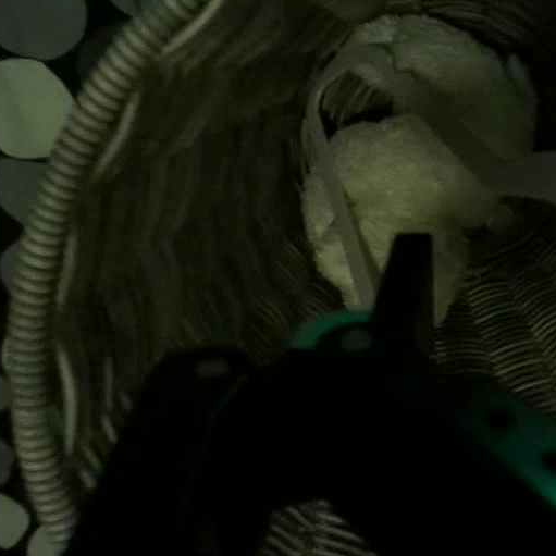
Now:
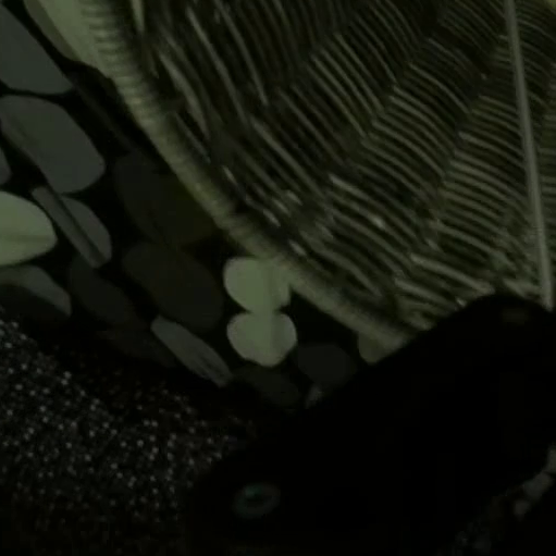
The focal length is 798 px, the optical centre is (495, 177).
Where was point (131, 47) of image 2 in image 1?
[57, 462]
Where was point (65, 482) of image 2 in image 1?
out of view
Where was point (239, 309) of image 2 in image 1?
out of view
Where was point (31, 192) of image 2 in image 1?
out of view
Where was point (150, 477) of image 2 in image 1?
out of view
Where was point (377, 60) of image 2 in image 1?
hidden
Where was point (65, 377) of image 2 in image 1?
out of view
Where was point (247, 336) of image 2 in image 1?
out of view
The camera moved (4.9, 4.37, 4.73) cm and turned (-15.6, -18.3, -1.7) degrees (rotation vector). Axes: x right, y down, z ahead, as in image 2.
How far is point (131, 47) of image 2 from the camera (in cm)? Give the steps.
In image 1: (57, 462)
Lens distortion: small
Without the rotation = (57, 462) rotated by (15.6, 18.3, 1.7) degrees = (358, 207)
Disparity in x = 358 - 131 = 227 px
Pixels from centre = 358 - 495 = -137 px
Depth = (focal length * move right - pixels from centre * move ahead) / disparity = (798 * 4.9 - (-137) * 4.73) / 227 = (3910.2 - (-648.01)) / 227 = 4558.21 / 227 = 20.1 cm
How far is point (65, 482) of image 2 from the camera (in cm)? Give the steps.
In image 1: out of view, so can't triangulate
Estimated depth: about 64.4 cm
